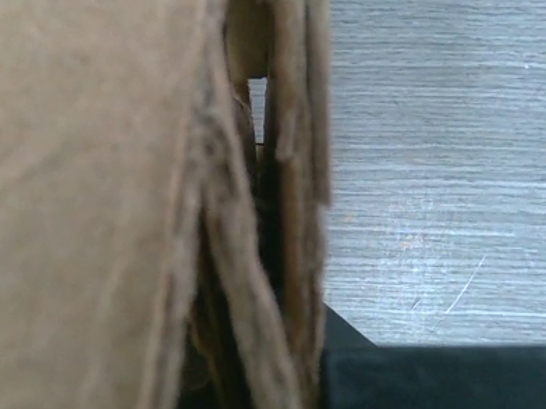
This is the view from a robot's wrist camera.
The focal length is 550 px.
Measured from the camera, the spot at (503, 309) is 8.6in away.
The camera depth at the spot at (337, 89) is 8.3in.
The picture puts the spot at (528, 68) at a depth of 8.1in.
In this image, the depth of the spot at (334, 242) is roughly 8.6in.
The segment joining the spot at (440, 66) and the spot at (479, 34) has a length of 0.7in.
Between the spot at (353, 39) and the spot at (337, 89), the distance is 0.8in.
Relative to the camera, the spot at (353, 39) sits at a depth of 8.2in.
